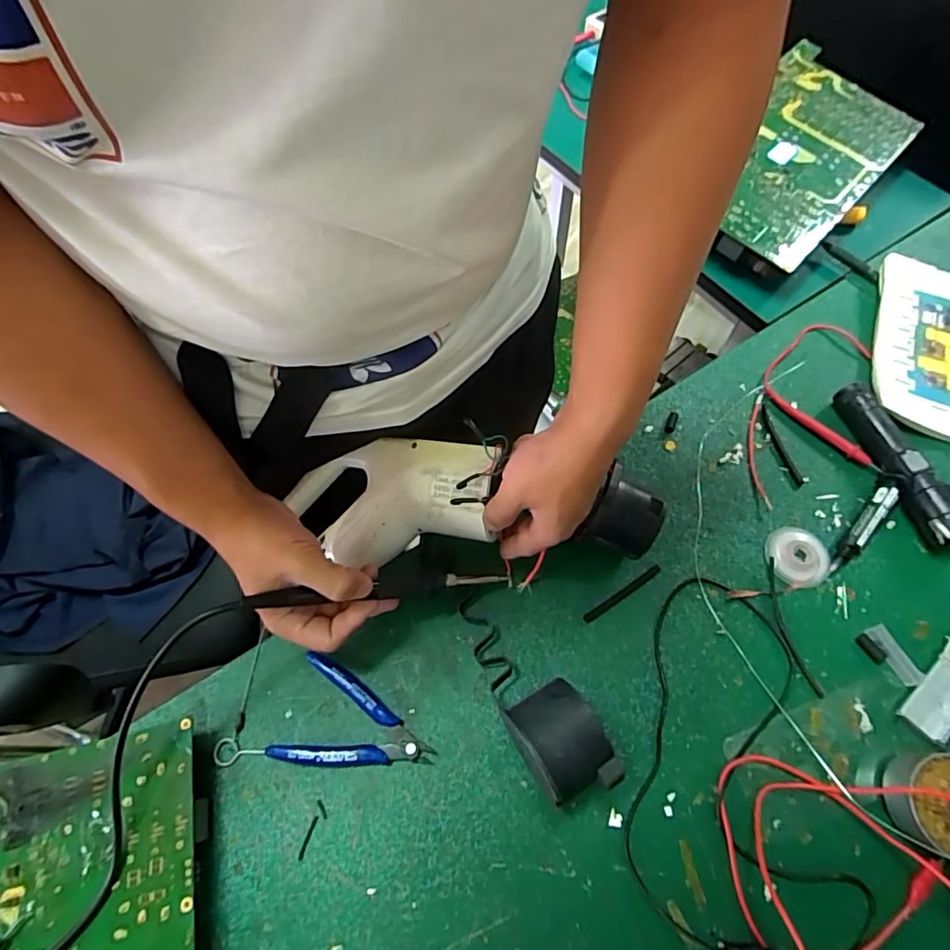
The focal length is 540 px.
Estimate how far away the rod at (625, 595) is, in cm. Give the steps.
Edge pixels: (584, 621), (660, 567)
Physical span parallel to the image plane ≈ 7.9 cm
Span in the image = sqrt((660 - 584)^2 + (621 - 567)^2) = 93 px
Depth = focal length * physical span / span in the image = 540 * 7.9 / 93 = 45.9 cm
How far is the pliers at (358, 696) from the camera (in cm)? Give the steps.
Edge pixels: (263, 750), (423, 750)
Physical span parallel to the image plane ≈ 12.3 cm
Span in the image = 423 - 263 = 160 px
Depth = focal length * physical span / span in the image = 540 * 12.3 / 160 = 41.5 cm
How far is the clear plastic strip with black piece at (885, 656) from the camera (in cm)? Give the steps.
Edge pixels: (866, 629), (913, 687)
Physical span parallel to the image plane ≈ 5.9 cm
Span in the image = sqrt((913 - 866)^2 + (687 - 629)^2) = 75 px
Depth = focal length * physical span / span in the image = 540 * 5.9 / 75 = 42.5 cm
